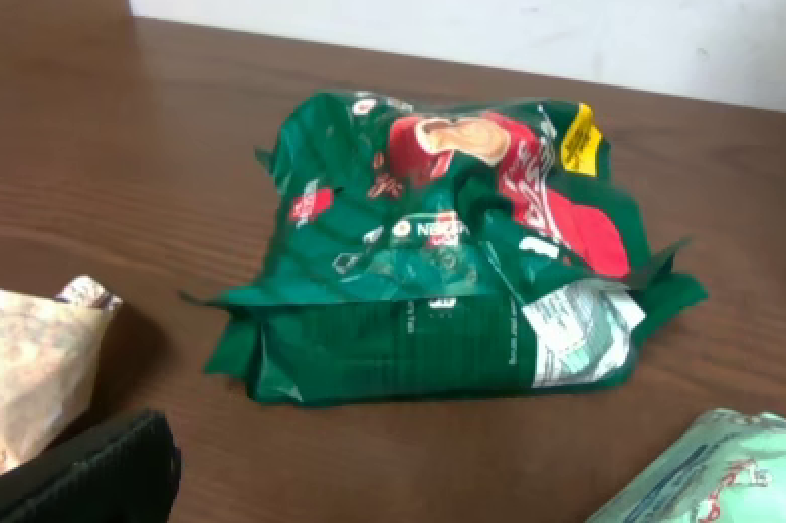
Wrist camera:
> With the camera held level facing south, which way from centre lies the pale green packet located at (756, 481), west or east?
west
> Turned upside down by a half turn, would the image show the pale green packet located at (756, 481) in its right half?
no
